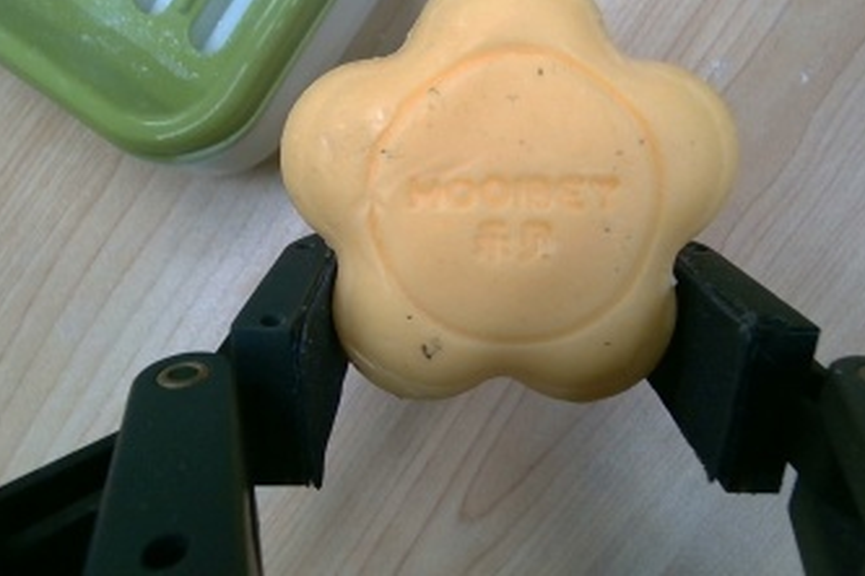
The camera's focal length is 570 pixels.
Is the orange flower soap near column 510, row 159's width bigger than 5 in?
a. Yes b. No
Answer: b. No
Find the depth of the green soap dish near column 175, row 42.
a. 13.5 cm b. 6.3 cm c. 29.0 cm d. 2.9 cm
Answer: a. 13.5 cm
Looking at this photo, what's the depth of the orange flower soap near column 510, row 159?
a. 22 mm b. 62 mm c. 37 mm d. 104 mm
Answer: b. 62 mm
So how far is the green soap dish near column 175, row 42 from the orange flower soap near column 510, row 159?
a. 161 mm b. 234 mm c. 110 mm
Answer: c. 110 mm
